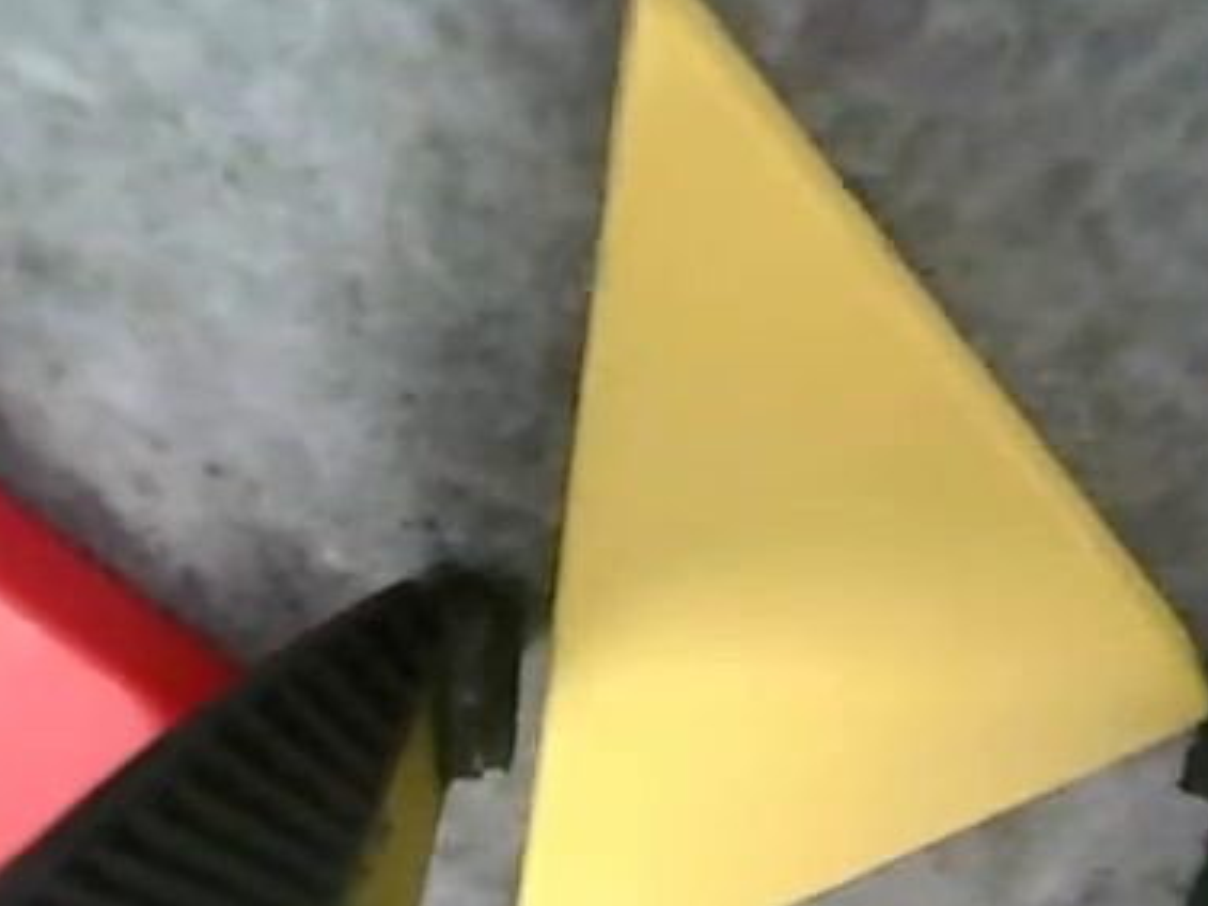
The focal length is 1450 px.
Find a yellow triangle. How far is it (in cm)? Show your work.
Position in the image: (853, 629)
Edges: (568, 487), (1122, 552)
Apparent size = √((1122 − 568)² + (552 − 487)²) = 558 px
True size ≈ 4.0 cm
Distance = focal length × true size / apparent size = 1450 × 4.0 / 558 = 10.4 cm
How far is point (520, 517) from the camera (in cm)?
10.9
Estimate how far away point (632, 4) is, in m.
0.09
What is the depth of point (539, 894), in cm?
12.8
